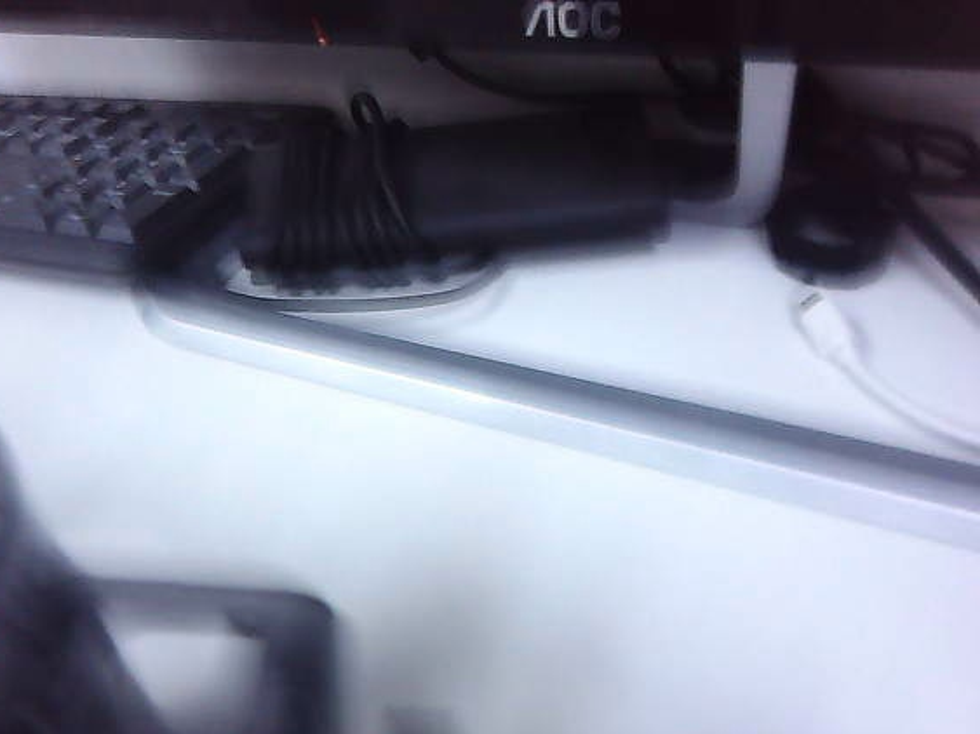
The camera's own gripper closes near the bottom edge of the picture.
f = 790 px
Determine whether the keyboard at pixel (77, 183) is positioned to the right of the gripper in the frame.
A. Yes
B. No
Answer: B
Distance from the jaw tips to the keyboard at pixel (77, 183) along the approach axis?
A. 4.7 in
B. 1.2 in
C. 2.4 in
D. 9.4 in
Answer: D
